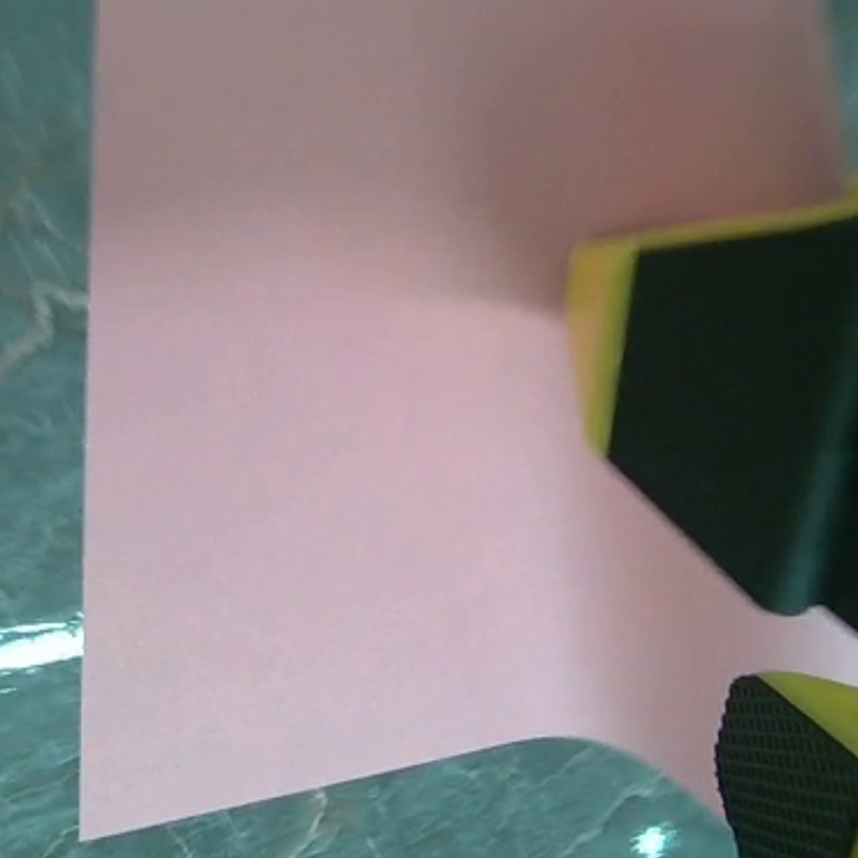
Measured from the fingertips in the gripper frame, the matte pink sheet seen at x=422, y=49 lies 1.4 centimeters right, 5.2 centimeters up and 10.8 centimeters forward.
